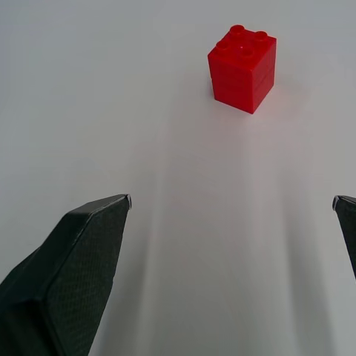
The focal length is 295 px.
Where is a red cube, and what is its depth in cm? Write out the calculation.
Pixel: (242, 67)
Opposite edges: (227, 104), (255, 32)
Apparent size = sqrt((255 - 227)^2 + (104 - 32)^2) = 77 px
True size ≈ 4.8 cm
Depth = focal length * true size / apparent size = 295 * 4.8 / 77 = 18.4 cm
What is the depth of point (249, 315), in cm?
13.8
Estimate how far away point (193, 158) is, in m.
0.187
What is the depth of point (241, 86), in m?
0.181
